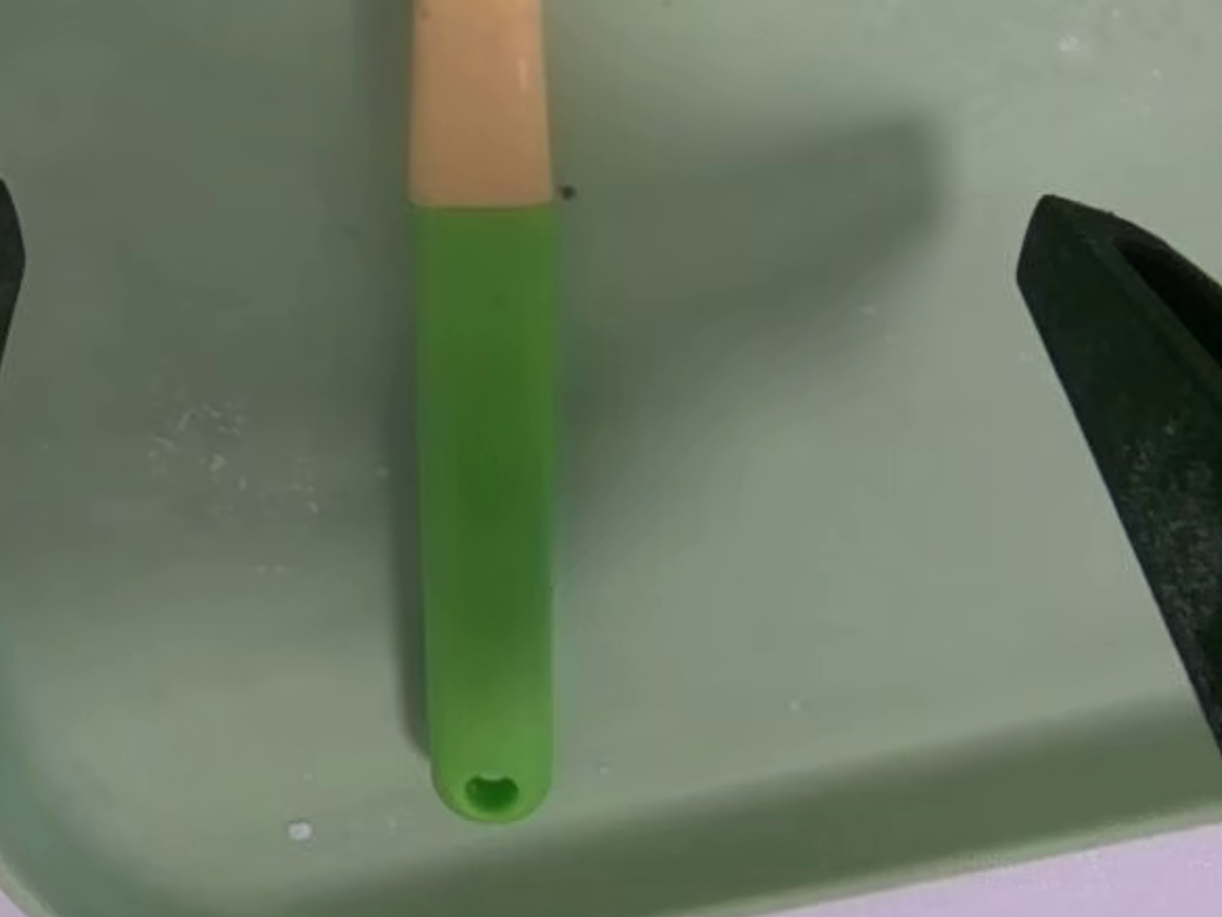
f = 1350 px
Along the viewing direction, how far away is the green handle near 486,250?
~13.2 centimeters
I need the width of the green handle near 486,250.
~1.4 centimeters
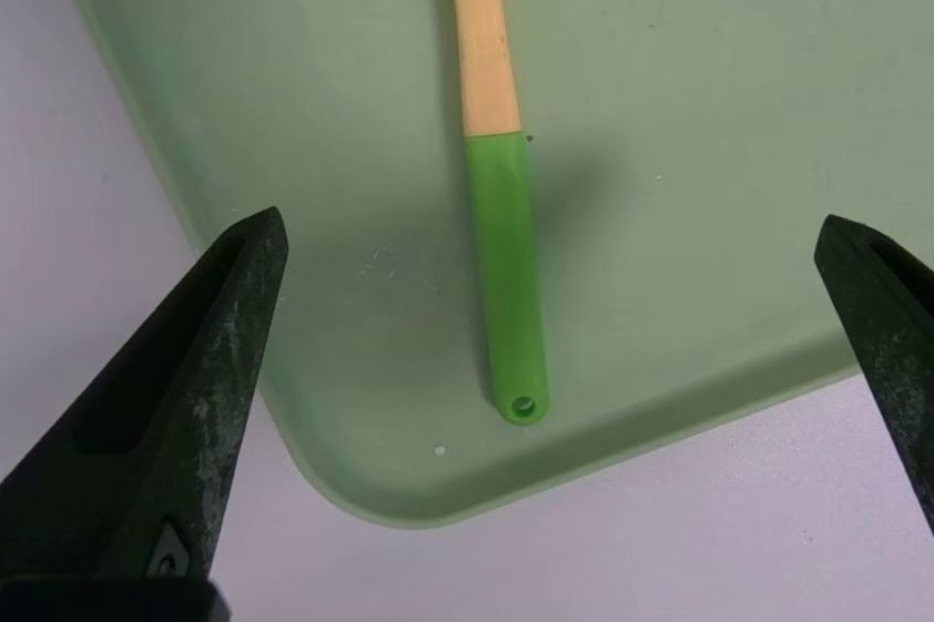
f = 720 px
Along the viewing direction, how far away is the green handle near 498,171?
~17.3 centimeters
